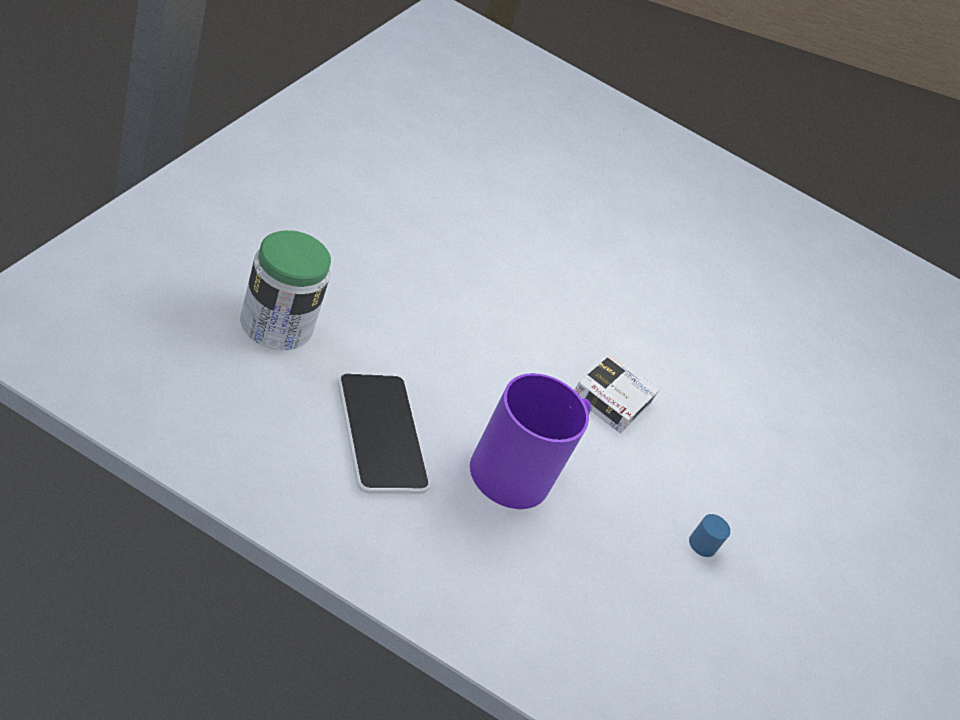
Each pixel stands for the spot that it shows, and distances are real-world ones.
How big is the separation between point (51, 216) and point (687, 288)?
5.359 feet

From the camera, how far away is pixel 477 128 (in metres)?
1.638

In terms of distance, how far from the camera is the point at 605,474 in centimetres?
123.3

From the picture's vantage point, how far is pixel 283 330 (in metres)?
1.178

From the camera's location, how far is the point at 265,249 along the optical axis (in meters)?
1.144

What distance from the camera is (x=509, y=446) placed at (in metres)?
1.104

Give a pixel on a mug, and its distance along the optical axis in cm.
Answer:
(522,454), 110.1 cm

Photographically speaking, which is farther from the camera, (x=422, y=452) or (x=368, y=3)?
(x=368, y=3)

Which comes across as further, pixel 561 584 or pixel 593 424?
pixel 593 424

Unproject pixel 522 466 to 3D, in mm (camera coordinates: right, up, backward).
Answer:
(42, -106, -1111)

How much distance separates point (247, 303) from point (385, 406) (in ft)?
0.595

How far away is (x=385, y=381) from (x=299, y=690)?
0.937m

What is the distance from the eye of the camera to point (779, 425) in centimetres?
138.7

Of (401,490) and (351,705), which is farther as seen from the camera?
(351,705)

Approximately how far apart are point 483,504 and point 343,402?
18.1cm

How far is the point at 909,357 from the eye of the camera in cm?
158.3

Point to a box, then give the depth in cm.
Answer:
[616,393], 129.3 cm

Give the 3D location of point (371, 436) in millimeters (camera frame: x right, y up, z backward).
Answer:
(-111, -79, -1152)

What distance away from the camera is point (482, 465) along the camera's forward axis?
114.6 centimetres
